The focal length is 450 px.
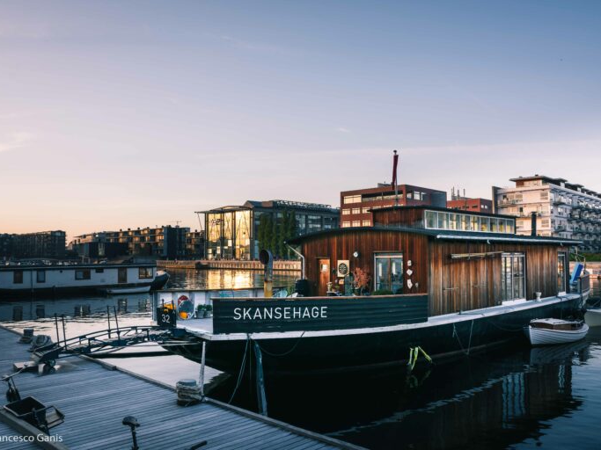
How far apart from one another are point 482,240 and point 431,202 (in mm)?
9353

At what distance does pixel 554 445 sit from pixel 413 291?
8.21 meters

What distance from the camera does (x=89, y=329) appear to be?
114 ft

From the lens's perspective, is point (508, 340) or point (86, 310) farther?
point (86, 310)

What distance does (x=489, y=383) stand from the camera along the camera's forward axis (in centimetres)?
1829

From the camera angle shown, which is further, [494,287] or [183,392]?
[494,287]

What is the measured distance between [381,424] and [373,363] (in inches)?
149

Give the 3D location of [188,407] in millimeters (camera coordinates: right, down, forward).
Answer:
(-2801, 4582, 11305)

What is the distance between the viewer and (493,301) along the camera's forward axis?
24.0m

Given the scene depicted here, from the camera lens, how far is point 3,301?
53467mm

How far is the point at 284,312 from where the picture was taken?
593 inches

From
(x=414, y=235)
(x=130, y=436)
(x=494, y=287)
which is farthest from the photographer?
(x=494, y=287)

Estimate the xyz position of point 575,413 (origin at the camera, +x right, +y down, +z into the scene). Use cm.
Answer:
(933, 640, 1515)

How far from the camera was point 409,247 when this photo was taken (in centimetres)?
2013

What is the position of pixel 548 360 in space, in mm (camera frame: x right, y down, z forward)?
(12334, 6763, 22249)

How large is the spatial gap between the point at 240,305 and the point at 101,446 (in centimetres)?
614

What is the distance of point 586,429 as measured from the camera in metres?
13.8

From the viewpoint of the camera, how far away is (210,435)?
30.9ft

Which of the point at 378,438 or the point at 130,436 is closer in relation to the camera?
the point at 130,436

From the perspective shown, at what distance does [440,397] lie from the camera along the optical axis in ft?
54.2

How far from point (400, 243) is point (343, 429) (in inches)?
366

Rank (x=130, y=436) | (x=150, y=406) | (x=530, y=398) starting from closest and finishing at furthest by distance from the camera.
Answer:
(x=130, y=436) < (x=150, y=406) < (x=530, y=398)

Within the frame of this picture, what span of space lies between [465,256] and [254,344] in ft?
38.8
